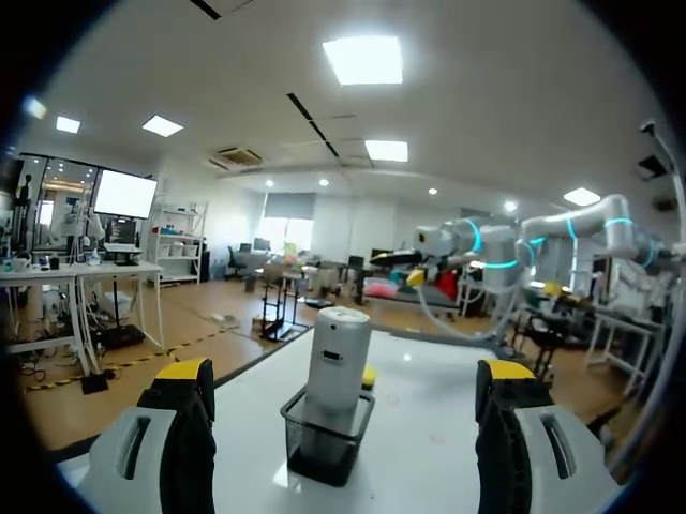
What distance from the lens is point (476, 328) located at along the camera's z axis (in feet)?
11.22

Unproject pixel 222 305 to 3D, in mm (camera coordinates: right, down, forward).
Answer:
(-1929, 628, 3068)

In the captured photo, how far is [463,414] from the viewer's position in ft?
0.98

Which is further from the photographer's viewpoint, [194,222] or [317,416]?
[194,222]

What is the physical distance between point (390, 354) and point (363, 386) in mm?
189

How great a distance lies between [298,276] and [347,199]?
3.53 metres

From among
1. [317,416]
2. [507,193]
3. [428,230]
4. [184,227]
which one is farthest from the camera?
[184,227]

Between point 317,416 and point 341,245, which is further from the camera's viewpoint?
point 341,245

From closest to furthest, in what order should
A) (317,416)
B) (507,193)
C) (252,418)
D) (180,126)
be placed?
(317,416) < (252,418) < (180,126) < (507,193)

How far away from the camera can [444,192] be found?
4.19 m

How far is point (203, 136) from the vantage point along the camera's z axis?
8.705 feet

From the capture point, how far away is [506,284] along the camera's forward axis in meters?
0.49

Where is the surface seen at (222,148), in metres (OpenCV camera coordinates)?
(-2.229, -2.068, 3.190)

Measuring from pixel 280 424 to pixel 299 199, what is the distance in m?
5.60

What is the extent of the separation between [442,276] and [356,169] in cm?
251.8

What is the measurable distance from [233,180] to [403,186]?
3.98 metres

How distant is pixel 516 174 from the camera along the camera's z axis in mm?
2667

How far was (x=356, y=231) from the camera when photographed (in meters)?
5.23

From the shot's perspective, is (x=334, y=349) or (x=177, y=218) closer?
(x=334, y=349)

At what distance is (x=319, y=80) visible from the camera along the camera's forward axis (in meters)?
1.65

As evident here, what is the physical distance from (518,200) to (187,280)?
7276 millimetres

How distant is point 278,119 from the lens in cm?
239.4

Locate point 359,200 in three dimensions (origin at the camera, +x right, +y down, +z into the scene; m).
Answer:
(0.267, -1.509, 5.202)
